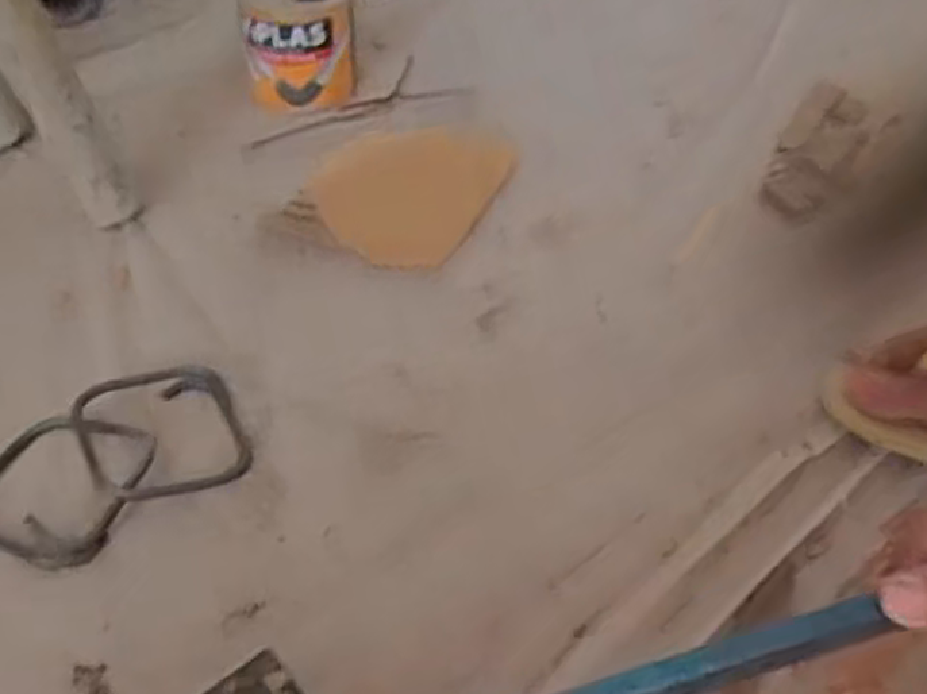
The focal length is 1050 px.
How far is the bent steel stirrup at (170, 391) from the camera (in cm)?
63.6
